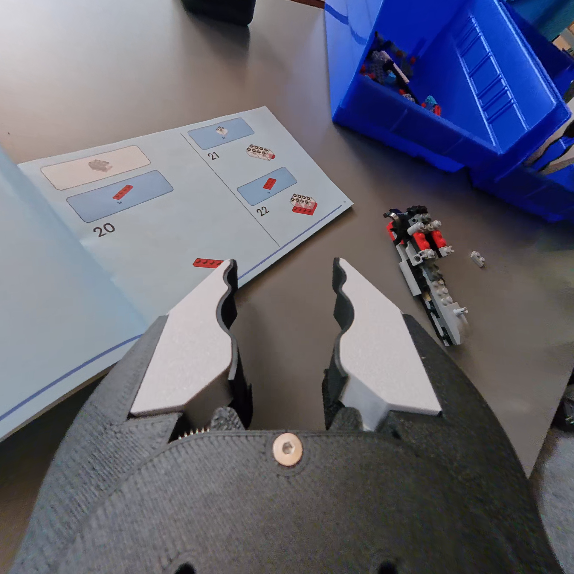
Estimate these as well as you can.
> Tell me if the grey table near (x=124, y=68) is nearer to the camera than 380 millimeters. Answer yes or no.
yes
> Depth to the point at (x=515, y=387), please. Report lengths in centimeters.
22.4 centimeters
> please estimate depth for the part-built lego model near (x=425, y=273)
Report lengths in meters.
0.208 meters
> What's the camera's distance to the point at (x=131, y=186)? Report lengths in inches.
6.0 inches
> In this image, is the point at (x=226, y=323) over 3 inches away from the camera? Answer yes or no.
yes
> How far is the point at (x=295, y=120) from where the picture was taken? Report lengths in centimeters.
24.1 centimeters
